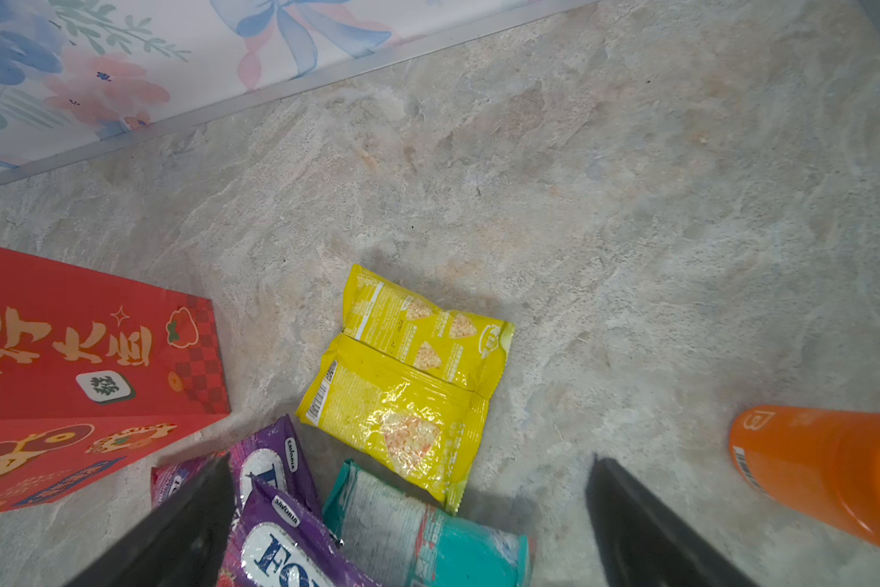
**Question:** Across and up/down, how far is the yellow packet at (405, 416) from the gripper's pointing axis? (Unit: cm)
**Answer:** Go 0.3 cm left and 12.6 cm down.

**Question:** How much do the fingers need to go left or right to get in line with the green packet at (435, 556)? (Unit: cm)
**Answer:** 1.7 cm right, roughly.

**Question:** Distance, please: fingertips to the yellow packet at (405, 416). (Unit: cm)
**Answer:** Around 18.4 cm to the yellow packet at (405, 416).

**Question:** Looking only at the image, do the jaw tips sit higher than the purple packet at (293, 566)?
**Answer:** Yes.

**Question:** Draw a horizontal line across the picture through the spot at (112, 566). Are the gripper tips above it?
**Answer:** Yes.

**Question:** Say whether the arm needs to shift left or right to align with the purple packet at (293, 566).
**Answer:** My answer: left.

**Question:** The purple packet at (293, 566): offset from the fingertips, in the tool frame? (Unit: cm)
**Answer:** It's 7.4 cm left, 18.2 cm down and 7.3 cm forward.

